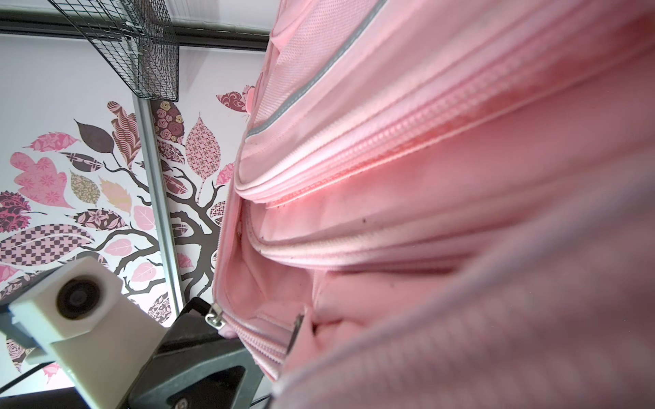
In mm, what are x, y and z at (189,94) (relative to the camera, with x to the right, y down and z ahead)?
(-358, -266, 627)

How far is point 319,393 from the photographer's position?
0.06m

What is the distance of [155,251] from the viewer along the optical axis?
1.995 ft

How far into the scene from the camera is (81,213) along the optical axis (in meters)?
0.55

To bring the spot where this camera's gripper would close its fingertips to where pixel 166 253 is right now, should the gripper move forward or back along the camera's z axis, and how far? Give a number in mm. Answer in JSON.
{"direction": "forward", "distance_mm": 501}

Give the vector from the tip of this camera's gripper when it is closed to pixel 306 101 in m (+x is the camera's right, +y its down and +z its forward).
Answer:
(-0.011, -0.090, 0.005)

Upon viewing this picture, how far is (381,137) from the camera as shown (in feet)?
0.21

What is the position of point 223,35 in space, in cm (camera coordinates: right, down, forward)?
(-26.5, -41.7, 62.9)

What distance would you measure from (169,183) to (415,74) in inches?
27.88

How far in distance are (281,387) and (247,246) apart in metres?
0.10

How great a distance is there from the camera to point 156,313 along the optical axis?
615mm

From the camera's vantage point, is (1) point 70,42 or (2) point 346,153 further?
(1) point 70,42

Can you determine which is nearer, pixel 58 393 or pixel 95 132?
pixel 58 393

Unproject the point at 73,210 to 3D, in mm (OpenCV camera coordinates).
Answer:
(-591, 28, 547)

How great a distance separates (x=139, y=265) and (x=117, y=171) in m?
0.23

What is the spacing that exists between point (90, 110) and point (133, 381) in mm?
675

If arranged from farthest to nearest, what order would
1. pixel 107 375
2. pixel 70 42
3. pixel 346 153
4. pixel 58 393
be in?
pixel 70 42
pixel 58 393
pixel 107 375
pixel 346 153

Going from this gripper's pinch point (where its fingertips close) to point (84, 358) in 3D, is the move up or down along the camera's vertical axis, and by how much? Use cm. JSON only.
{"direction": "down", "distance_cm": 3.2}

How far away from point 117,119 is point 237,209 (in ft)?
2.07

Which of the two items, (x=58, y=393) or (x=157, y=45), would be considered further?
(x=157, y=45)

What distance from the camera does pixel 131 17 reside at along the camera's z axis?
19.69 inches

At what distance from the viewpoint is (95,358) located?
131 millimetres

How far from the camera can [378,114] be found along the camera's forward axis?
0.06 meters

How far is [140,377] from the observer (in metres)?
0.13

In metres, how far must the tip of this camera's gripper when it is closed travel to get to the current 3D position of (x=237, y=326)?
0.06

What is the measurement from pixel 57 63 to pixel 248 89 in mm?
423

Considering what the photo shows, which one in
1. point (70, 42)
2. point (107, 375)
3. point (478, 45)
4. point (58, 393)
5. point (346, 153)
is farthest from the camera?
point (70, 42)
